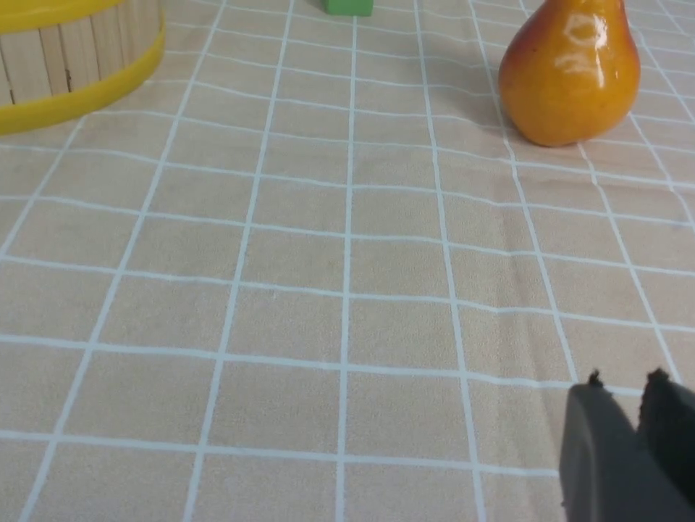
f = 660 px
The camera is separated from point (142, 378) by 246 mm.
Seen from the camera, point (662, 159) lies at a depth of 412 mm.
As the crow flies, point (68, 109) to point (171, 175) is 73 mm.
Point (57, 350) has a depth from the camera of 250 mm.
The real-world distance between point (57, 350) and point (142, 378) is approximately 35 mm.
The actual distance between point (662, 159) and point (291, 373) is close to 291 mm.
